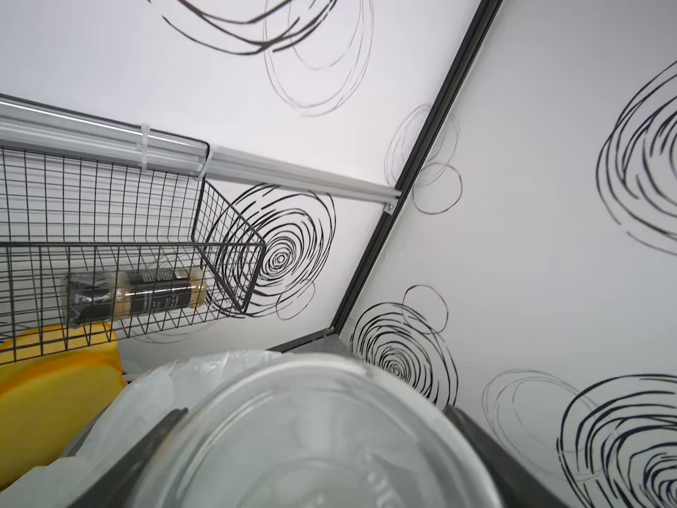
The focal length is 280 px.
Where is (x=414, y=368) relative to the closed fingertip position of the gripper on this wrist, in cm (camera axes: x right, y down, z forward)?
(20.4, 23.2, 67.1)

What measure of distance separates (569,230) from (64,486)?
28.98 inches

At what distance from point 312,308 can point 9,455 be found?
59.6 cm

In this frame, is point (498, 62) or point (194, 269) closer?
point (194, 269)

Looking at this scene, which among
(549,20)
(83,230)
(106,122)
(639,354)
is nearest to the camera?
(106,122)

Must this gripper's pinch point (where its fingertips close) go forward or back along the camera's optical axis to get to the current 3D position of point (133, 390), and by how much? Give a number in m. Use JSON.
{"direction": "forward", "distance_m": 0.104}

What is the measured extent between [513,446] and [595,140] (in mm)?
580

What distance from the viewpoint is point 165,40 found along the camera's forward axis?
285 millimetres

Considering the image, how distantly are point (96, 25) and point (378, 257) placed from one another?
0.702 meters

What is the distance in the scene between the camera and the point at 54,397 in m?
0.226

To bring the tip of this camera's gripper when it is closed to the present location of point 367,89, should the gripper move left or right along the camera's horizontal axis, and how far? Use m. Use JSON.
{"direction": "right", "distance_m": 0.058}

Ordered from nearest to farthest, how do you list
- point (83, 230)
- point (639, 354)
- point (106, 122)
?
point (106, 122), point (83, 230), point (639, 354)

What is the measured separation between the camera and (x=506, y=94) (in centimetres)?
62.3

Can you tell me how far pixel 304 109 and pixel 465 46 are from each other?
0.429 metres

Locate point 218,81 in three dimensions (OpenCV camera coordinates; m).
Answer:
(-0.151, -0.200, 0.341)

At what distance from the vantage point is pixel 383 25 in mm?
476

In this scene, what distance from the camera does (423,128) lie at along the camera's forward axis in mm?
700

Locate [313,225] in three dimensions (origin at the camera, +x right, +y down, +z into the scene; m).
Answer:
(-0.058, -0.057, 0.610)

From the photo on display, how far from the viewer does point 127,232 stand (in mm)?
324

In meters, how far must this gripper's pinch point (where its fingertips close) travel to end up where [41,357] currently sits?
0.298

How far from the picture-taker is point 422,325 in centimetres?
74.8

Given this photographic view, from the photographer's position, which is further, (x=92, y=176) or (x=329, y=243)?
(x=329, y=243)

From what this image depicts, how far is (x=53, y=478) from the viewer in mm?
140

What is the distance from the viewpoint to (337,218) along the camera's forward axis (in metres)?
0.653

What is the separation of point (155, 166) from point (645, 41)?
760mm

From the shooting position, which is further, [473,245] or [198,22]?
[473,245]

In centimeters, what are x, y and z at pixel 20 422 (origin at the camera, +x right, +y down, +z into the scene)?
(-26.8, 13.3, 21.1)
